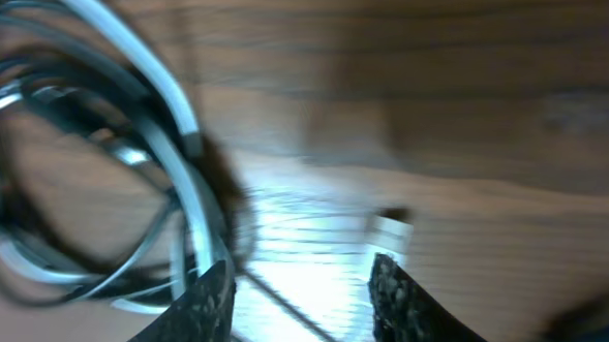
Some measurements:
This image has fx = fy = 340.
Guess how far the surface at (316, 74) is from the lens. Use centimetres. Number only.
12.7
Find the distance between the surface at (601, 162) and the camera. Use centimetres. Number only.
12.3
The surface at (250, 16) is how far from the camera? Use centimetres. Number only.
12.4
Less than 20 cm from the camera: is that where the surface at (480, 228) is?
Yes.
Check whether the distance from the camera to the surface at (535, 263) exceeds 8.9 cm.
Yes.
